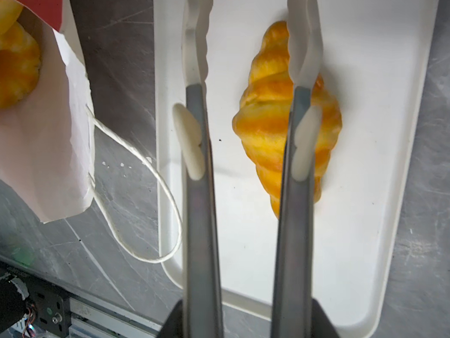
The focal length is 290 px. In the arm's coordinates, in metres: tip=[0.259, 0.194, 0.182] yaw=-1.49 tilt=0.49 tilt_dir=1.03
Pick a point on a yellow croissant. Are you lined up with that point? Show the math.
Yellow croissant: at (262, 118)
Spot straight below the gripper: (242, 313)
Offset right in the picture ≈ -0.034 m (as if seen from straight overhead; perspective puts the point's pixel right of the landing spot)
Offset up in the picture ≈ 0.049 m
Picture right, in the arm's axes = (cos(yaw), sin(yaw)) = (cos(-1.49), sin(-1.49)) = (0.081, -0.997)
Picture up, in the arm's axes = (-sin(yaw), cos(yaw)) = (0.997, 0.081)
Move = offset right × picture right + offset up × picture up = -0.034 × (0.081, -0.997) + 0.049 × (0.997, 0.081) = (0.046, 0.038) m
Target = tip + move = (0.259, 0.194) + (0.046, 0.038) = (0.305, 0.232) m
Length of the move = √(0.046² + 0.038²) = 0.060 m
Lined up (within 0.02 m)? 0.060 ≥ 0.02, so no
